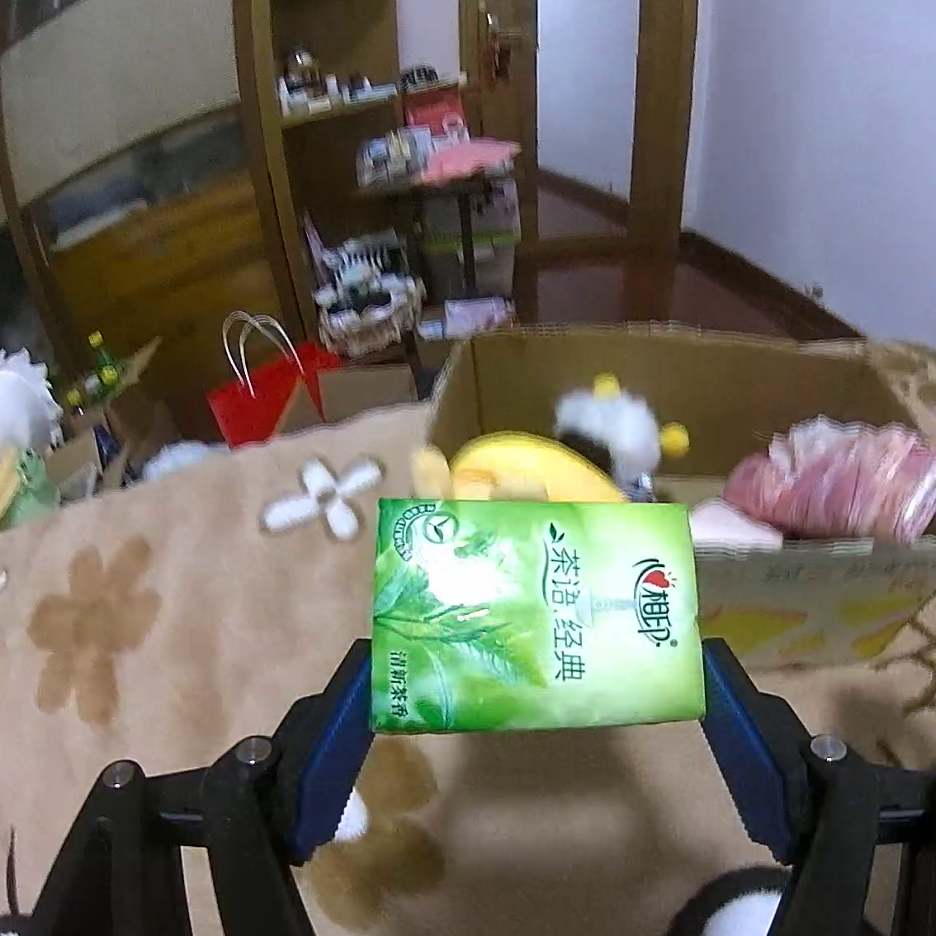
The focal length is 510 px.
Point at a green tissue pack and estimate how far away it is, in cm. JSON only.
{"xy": [512, 616], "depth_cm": 10.0}
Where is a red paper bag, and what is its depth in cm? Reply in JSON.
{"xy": [251, 404], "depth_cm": 69.0}
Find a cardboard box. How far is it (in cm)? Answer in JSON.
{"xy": [815, 602], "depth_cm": 18.3}
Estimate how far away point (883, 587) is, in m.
0.18
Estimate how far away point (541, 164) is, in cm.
156.9
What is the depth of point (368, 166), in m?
0.94
